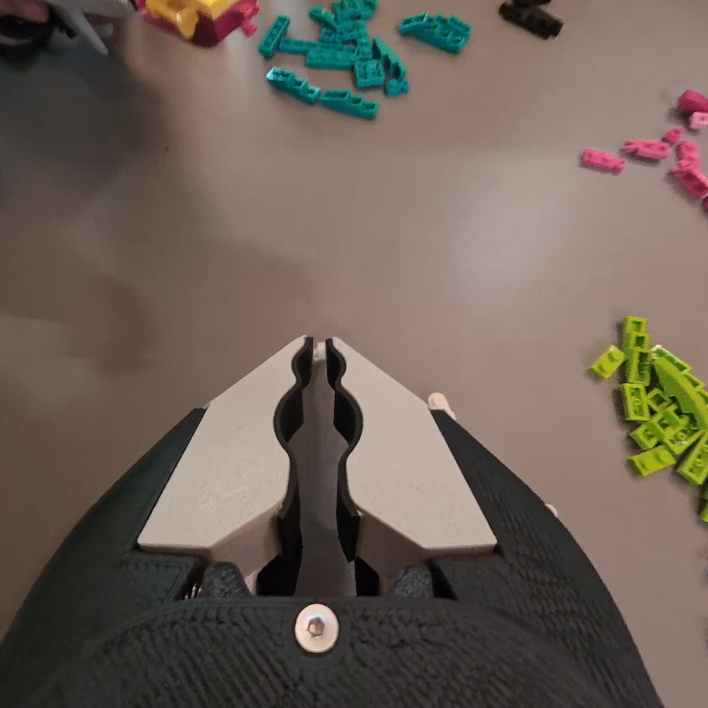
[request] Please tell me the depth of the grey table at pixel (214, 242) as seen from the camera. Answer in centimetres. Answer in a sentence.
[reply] In camera coordinates, the grey table at pixel (214, 242) has a depth of 18.3 centimetres.
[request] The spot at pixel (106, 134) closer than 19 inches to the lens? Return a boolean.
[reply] true
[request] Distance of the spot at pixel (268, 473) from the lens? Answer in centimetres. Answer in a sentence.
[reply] From the viewpoint of this photo, the spot at pixel (268, 473) is 7.5 centimetres away.
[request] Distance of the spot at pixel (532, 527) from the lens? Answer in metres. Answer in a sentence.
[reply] Measured from the camera, the spot at pixel (532, 527) is 0.069 metres away.
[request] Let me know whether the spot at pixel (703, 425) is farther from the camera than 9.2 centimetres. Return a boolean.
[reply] true
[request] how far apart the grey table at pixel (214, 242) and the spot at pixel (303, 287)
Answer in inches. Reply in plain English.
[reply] Straight-line distance, the grey table at pixel (214, 242) to the spot at pixel (303, 287): 2.0 inches.
